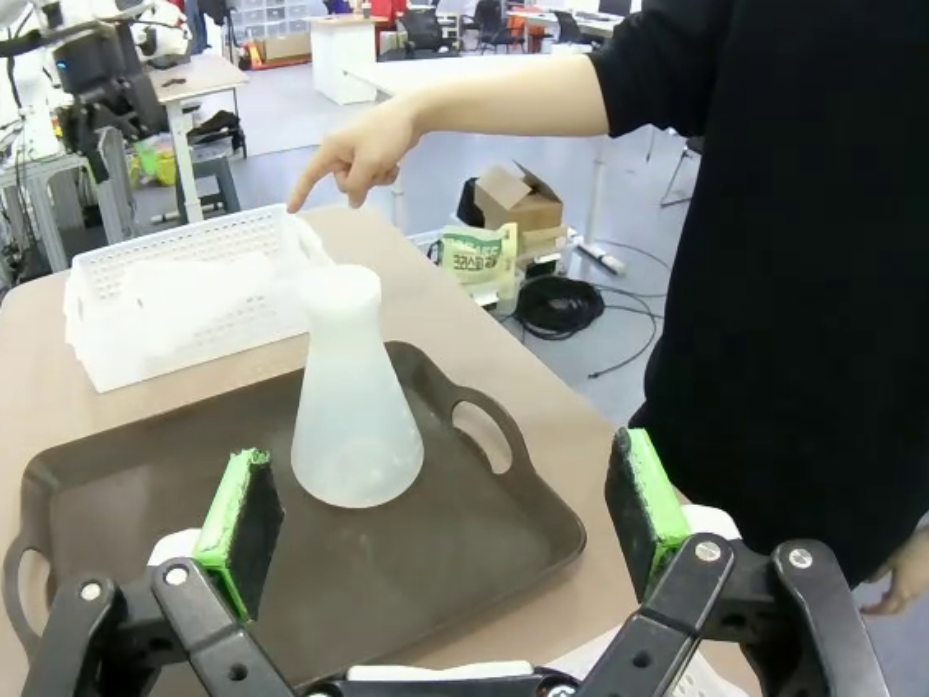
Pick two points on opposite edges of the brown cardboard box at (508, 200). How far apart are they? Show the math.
Actual span ≈ 26.5 cm
Edges: (482, 208), (550, 190)
Span in pixels = √((550 − 482)² + (208 − 190)²) = 70 px
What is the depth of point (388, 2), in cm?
557.9
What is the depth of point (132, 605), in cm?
8.7
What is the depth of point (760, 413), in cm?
41.4
